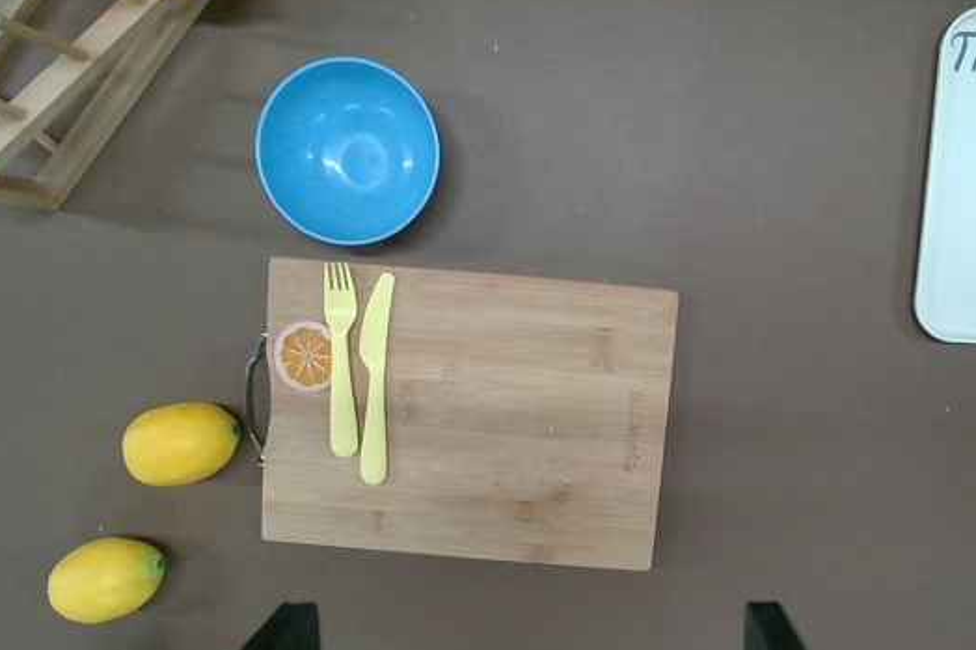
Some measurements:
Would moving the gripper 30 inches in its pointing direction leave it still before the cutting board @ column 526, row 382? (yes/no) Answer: No.
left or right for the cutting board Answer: left
